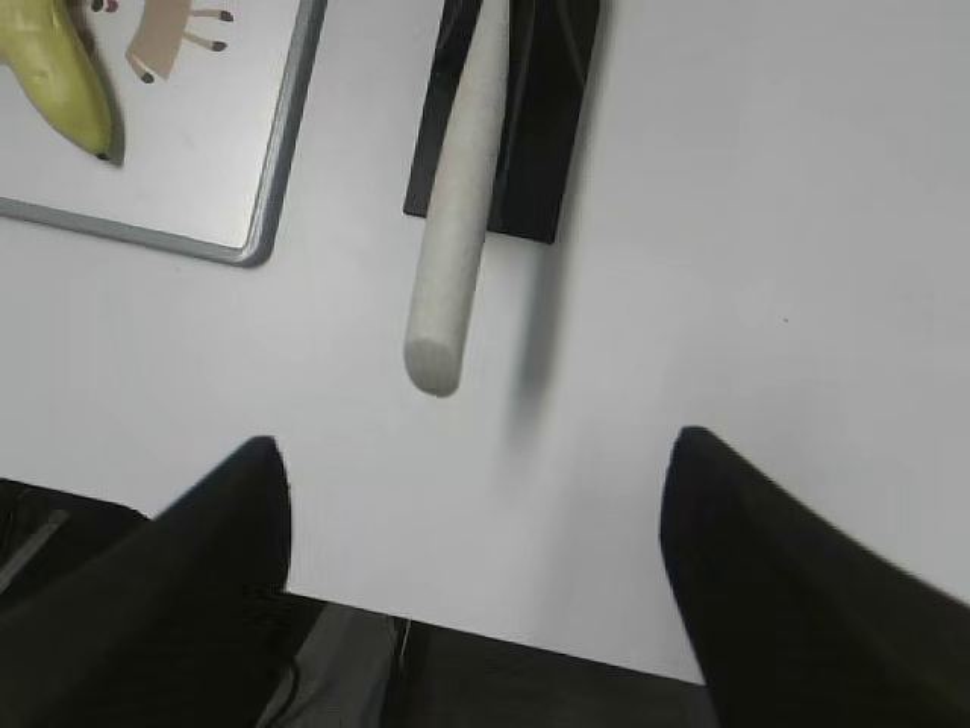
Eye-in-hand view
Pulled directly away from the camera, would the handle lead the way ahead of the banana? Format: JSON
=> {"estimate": "no"}
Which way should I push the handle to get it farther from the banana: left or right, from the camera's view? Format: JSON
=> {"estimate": "right"}
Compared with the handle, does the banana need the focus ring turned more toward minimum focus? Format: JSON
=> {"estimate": "no"}
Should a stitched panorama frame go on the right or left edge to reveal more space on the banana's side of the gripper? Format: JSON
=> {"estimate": "left"}
